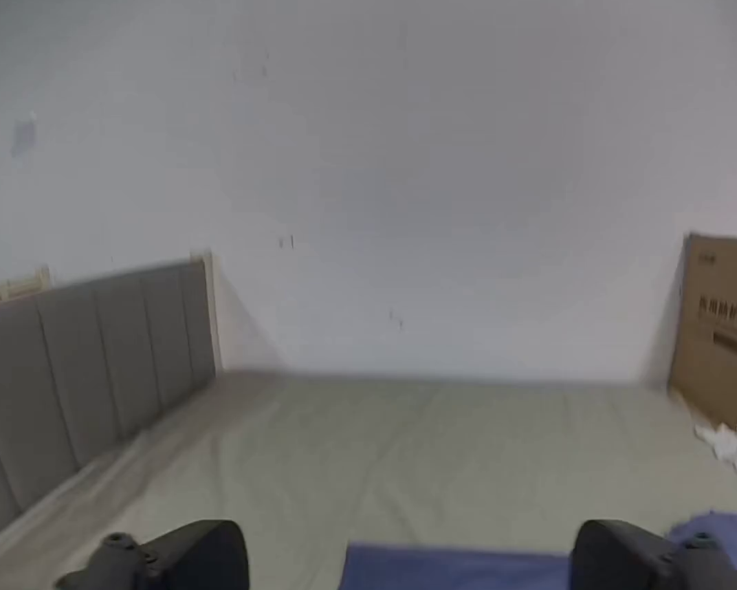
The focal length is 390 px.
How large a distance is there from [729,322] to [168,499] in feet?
4.385

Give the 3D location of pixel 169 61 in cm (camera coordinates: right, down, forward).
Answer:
(-71.0, -83.7, 112.5)

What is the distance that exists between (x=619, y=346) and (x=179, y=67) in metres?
1.724

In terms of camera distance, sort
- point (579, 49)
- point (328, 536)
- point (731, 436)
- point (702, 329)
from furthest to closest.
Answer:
1. point (579, 49)
2. point (702, 329)
3. point (731, 436)
4. point (328, 536)

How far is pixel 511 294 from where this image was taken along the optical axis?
1072 mm

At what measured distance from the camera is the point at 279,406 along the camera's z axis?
0.922 metres

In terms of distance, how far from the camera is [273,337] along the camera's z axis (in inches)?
47.52

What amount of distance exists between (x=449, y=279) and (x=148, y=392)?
2.811 feet

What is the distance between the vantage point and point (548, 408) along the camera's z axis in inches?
34.45

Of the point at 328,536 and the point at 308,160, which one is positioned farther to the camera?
the point at 308,160

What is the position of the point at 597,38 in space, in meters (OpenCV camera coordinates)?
(0.666, -0.824, 0.901)

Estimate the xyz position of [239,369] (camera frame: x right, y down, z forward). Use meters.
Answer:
(-0.428, 0.236, 1.230)

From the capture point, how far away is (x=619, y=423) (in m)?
0.760

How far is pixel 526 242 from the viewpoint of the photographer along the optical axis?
104.5 centimetres

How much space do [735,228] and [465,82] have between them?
3.294 feet

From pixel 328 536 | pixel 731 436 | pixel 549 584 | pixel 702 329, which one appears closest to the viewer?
pixel 549 584

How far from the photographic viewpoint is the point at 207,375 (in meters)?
1.120

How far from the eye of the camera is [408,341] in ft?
3.741

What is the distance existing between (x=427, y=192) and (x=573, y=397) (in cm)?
69.7

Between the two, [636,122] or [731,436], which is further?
[636,122]

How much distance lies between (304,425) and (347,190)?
66.0cm

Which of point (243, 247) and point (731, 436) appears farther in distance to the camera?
point (243, 247)

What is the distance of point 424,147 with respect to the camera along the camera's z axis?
1053 millimetres
